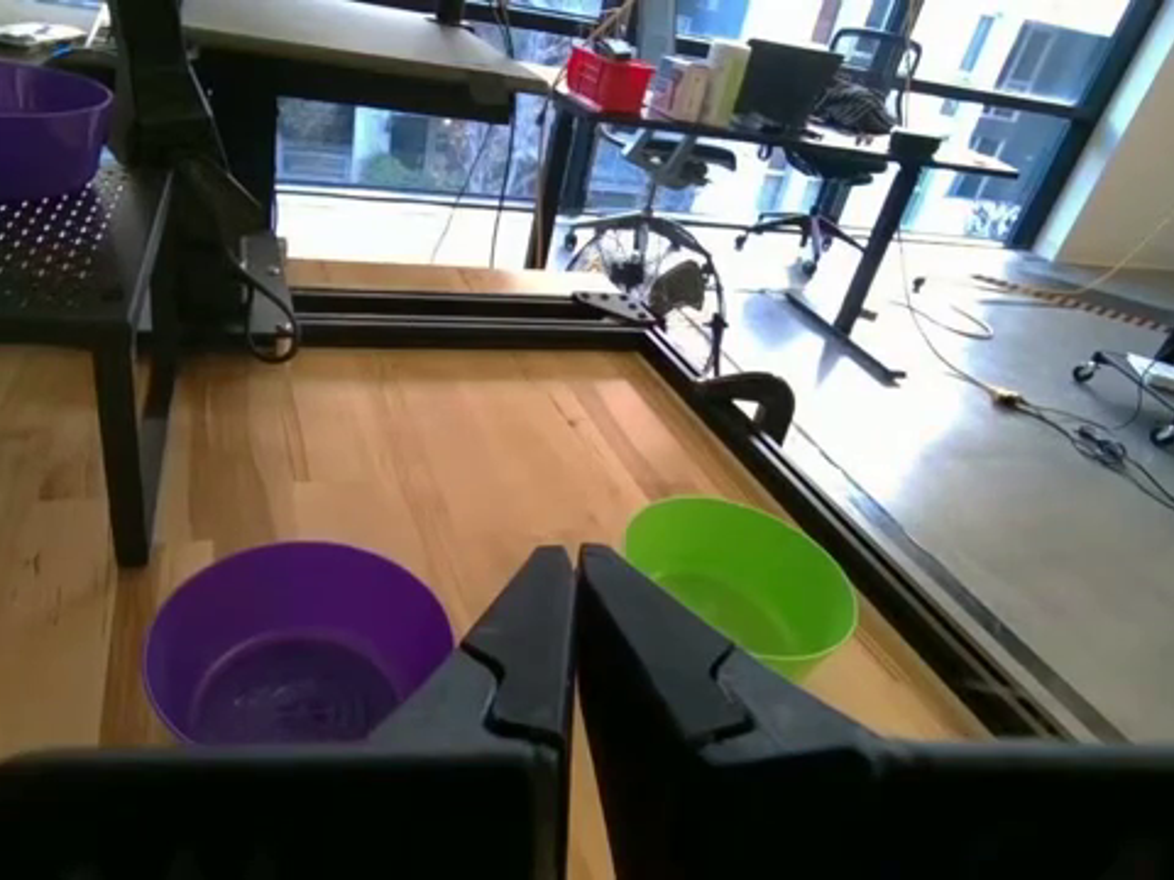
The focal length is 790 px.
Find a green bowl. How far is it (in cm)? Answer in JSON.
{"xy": [747, 583], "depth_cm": 44.2}
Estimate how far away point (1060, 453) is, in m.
2.711
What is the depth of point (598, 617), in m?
0.085
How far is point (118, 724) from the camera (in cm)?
31.5
